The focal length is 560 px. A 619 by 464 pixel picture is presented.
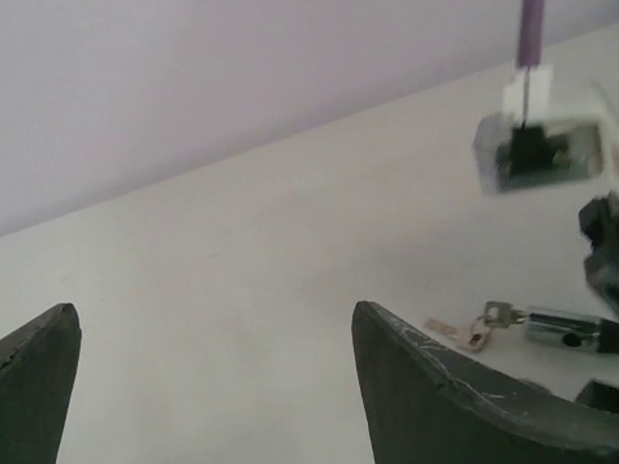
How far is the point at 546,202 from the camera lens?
0.495m

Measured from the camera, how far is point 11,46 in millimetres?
507

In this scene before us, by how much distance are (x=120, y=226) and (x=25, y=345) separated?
47.8cm

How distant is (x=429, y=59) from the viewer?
2.360ft

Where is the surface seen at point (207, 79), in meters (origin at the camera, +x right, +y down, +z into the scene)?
(-0.114, -0.167, 0.609)

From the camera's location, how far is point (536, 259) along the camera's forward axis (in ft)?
1.438

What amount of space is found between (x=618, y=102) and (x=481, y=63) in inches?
7.26

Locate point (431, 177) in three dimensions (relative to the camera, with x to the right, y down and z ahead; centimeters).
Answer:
(11.2, -5.1, 55.2)

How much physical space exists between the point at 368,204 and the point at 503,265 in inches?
5.40

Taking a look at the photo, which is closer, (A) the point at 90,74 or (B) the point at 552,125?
(B) the point at 552,125

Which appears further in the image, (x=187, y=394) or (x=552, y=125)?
(x=187, y=394)

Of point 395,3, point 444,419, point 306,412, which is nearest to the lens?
point 444,419

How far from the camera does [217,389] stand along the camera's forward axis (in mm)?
370

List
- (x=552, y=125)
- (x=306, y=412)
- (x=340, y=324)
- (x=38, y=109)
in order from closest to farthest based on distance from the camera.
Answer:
(x=552, y=125) → (x=306, y=412) → (x=340, y=324) → (x=38, y=109)

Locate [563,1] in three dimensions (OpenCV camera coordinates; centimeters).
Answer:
(31.5, -29.0, 76.6)

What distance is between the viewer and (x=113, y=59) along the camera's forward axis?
1.823 feet

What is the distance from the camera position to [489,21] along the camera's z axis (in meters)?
0.731

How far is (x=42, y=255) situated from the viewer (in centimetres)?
53.6

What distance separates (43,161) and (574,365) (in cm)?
51.6

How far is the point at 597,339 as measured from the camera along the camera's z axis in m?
0.351

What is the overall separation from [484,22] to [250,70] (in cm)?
30.6

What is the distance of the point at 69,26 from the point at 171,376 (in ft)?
1.183

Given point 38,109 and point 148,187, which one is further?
point 148,187
